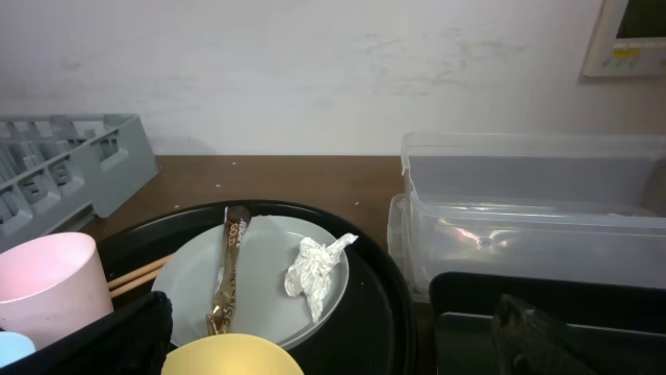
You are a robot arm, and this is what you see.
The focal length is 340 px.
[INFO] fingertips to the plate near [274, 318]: left by 52 mm, down by 166 mm, forward by 158 mm
